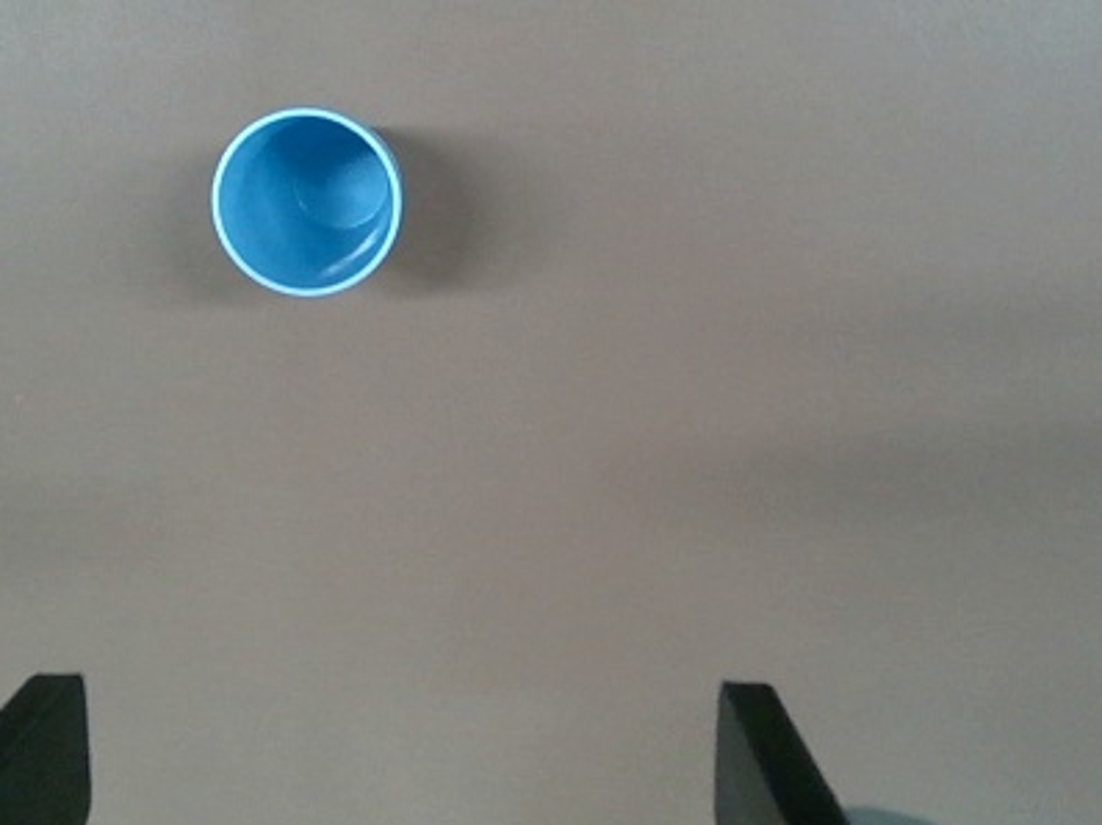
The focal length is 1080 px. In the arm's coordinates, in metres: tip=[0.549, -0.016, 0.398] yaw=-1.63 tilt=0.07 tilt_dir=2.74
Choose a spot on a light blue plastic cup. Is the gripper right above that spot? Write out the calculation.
Light blue plastic cup: pixel (305, 186)
Spot straight below the gripper: (472, 291)
Offset right in the picture ≈ -0.083 m
Offset up in the picture ≈ 0.054 m
Picture right, in the arm's axes = (cos(yaw), sin(yaw)) = (cos(-1.63), sin(-1.63)) = (-0.059, -0.998)
Picture up, in the arm's axes = (-sin(yaw), cos(yaw)) = (0.998, -0.059)
Move = offset right * picture right + offset up * picture up = -0.083 * (-0.059, -0.998) + 0.054 * (0.998, -0.059) = (0.059, 0.080) m
Target = tip + move = (0.549, -0.016) + (0.059, 0.080) = (0.608, 0.064) m
Distance to move = sqrt(0.059^2 + 0.080^2) = 0.099 m
Lined up (within 0.02 m)? 0.099 >= 0.02, so no
